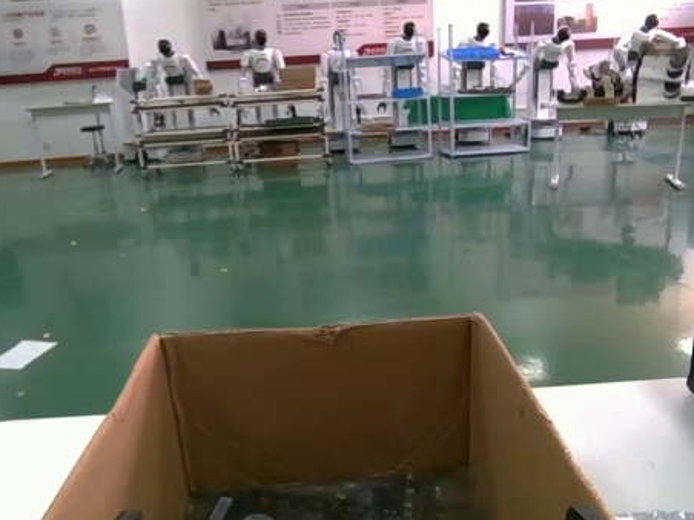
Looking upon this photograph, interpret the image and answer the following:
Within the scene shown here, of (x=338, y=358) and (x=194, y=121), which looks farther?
(x=194, y=121)

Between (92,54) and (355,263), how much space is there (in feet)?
14.764

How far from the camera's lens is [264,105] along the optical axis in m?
6.218

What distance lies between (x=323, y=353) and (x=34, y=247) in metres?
4.161

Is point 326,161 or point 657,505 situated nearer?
point 657,505

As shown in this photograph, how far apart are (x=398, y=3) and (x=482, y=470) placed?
661.4 cm

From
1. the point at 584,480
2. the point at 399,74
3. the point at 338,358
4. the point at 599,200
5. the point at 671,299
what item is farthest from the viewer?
the point at 399,74

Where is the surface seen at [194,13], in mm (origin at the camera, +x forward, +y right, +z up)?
(6268, -1591, 2573)

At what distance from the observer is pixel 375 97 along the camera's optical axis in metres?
6.073

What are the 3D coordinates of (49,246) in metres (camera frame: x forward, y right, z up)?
(4.054, -2.027, 0.094)

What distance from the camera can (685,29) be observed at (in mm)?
6560

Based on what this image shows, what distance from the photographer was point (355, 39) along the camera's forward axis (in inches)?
254.70

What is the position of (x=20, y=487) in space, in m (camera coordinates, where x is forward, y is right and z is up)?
(0.517, -0.288, -0.200)

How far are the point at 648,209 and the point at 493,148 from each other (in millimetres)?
2349

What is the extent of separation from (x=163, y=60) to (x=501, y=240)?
420.4 centimetres

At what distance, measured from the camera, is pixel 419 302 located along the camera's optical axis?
2.880 meters

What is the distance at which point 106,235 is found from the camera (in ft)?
13.888

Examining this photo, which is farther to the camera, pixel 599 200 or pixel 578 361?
pixel 599 200

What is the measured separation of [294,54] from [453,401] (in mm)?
6473

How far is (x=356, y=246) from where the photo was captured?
3741 mm

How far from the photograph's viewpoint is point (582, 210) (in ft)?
13.821

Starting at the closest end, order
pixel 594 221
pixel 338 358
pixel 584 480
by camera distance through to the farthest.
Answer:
pixel 584 480 < pixel 338 358 < pixel 594 221

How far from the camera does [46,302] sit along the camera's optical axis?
311.7cm
